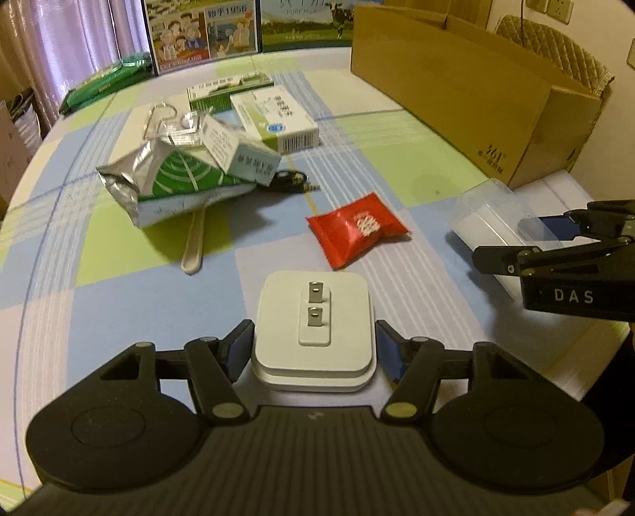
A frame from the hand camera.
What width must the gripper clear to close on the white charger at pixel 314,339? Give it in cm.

about 5.6 cm

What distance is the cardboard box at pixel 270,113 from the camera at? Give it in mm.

about 295 mm

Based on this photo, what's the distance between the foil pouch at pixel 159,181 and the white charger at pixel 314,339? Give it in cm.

about 14.2 cm

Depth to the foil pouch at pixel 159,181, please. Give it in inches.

about 6.9 in

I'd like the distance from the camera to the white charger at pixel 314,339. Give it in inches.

about 5.2 in

